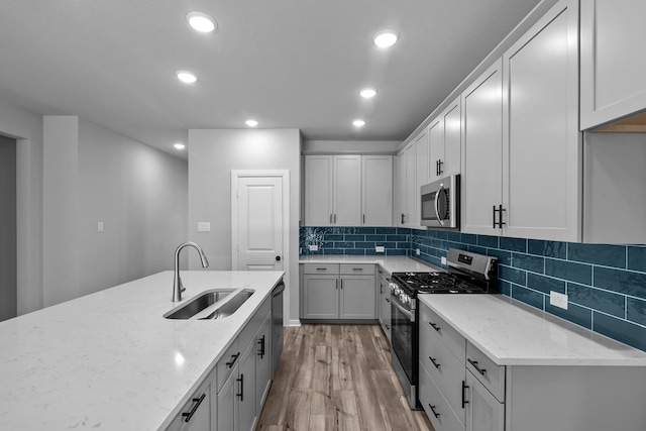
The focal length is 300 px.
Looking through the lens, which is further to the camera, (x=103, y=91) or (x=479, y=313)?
(x=103, y=91)

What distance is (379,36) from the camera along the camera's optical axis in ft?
6.42

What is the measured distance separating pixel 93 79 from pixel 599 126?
348 centimetres

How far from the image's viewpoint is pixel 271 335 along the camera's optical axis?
7.97 ft

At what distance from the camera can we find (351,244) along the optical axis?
15.4 ft

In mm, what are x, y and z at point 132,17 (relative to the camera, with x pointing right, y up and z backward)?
(-1135, 1181, -1805)

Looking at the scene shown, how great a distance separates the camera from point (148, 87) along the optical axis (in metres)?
2.77

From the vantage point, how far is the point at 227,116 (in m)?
3.51

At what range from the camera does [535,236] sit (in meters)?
1.41

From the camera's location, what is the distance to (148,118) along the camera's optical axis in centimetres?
369

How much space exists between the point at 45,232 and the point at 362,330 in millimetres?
4045

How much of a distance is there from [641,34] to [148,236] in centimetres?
593

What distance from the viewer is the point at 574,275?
156 cm

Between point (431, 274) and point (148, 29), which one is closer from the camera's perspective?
point (148, 29)

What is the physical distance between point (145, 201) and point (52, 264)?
1.73 metres

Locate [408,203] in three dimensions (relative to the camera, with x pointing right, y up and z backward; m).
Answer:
(1.03, 0.15, -3.65)

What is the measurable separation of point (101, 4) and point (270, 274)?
223 cm

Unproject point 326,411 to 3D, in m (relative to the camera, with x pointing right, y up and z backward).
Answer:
(0.03, -1.44, -2.22)

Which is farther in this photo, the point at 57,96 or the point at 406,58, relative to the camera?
the point at 57,96

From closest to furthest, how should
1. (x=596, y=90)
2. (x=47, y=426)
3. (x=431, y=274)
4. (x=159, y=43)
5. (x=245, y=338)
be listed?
(x=47, y=426)
(x=596, y=90)
(x=245, y=338)
(x=159, y=43)
(x=431, y=274)

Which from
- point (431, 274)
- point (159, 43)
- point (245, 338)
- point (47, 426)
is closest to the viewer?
point (47, 426)

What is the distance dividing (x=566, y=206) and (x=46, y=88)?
4.08 metres

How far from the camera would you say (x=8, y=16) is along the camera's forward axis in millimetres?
1827
